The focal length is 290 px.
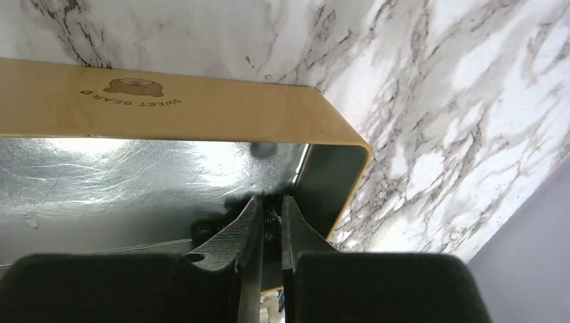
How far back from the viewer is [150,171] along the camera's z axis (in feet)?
0.491

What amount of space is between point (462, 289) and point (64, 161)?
15.5 centimetres

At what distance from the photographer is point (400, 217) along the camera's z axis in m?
0.298

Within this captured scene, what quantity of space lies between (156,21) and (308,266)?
4.51 inches

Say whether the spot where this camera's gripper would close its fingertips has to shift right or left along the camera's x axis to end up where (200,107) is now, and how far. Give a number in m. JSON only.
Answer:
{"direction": "left", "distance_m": 0.025}

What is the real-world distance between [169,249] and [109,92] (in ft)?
0.397

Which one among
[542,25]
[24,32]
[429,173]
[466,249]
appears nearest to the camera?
[24,32]

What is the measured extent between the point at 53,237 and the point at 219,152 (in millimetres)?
99

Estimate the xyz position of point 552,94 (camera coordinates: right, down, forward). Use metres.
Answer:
(0.232, -0.062, 0.253)

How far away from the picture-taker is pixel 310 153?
0.178 meters

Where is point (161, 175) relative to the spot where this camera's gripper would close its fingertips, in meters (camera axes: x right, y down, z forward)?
(-0.060, -0.013, 0.005)

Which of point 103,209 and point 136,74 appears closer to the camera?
point 136,74

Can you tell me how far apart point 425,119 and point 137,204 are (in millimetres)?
198

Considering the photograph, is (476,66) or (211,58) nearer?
(211,58)

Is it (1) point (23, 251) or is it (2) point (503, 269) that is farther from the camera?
(2) point (503, 269)

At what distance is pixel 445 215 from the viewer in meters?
0.338

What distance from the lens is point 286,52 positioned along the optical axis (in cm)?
13.8

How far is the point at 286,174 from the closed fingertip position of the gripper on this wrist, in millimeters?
42

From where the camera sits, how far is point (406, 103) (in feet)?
0.627

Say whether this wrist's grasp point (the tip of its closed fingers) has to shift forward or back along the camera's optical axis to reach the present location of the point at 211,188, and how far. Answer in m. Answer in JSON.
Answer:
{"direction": "forward", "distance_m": 0.024}

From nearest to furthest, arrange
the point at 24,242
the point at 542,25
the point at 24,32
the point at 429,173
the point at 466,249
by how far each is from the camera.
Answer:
the point at 24,32
the point at 24,242
the point at 542,25
the point at 429,173
the point at 466,249

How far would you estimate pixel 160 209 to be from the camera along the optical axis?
0.553ft

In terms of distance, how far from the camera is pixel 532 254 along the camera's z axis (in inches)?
17.36

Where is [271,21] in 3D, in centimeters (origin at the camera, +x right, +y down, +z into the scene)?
(-0.7, -6.2, 12.6)

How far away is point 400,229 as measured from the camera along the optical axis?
12.38 inches

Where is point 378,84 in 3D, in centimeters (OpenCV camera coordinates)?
(5.4, -4.8, 17.2)

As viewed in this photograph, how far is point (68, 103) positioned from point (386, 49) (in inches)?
5.76
